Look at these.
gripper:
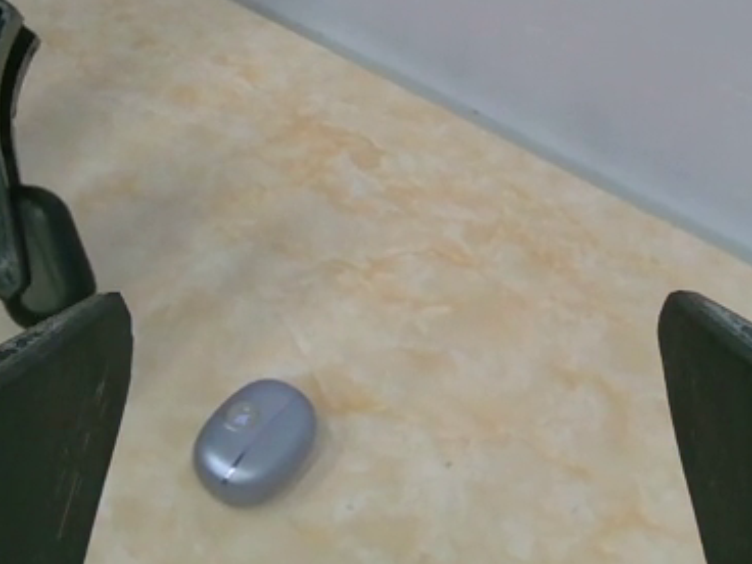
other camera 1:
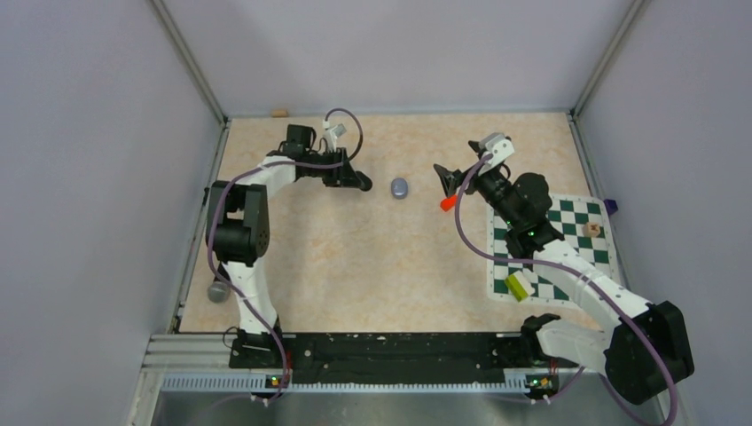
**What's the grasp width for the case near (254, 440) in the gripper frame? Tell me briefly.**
Somewhere near 0.061 metres.

